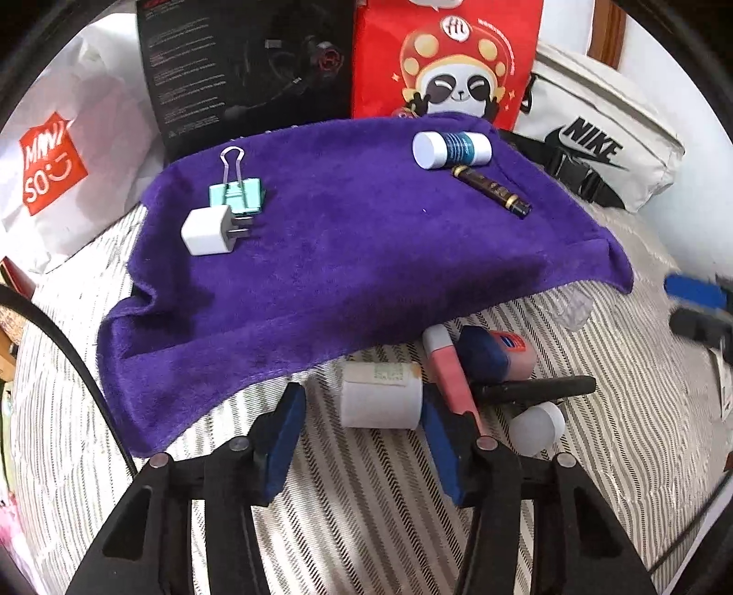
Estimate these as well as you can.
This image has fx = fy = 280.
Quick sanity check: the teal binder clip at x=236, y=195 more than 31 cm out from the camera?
No
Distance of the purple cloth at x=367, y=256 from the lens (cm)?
16.9
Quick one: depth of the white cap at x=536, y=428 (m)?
0.104
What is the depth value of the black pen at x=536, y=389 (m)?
0.114
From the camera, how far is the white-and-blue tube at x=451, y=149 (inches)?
8.3
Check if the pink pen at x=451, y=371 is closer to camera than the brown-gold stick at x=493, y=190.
Yes
